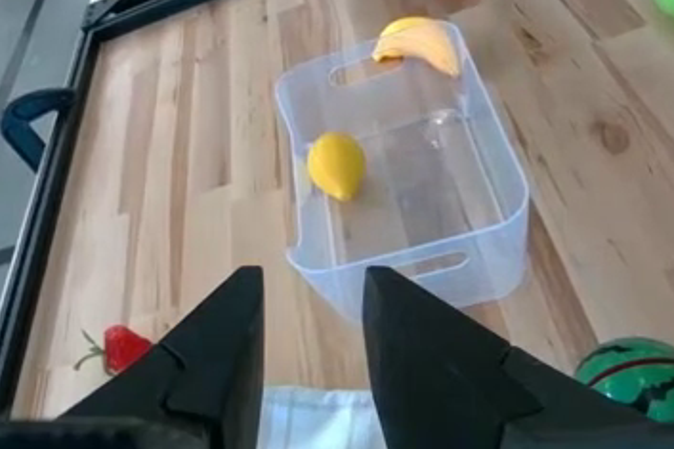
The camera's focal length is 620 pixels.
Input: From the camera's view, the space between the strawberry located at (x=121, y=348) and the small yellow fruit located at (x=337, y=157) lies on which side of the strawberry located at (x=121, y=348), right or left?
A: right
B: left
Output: A: right
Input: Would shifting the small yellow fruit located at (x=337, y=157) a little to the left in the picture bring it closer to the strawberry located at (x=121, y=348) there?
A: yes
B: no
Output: A: yes
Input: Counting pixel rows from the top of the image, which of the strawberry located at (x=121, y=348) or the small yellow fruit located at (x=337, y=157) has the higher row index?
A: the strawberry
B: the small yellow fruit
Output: A: the strawberry
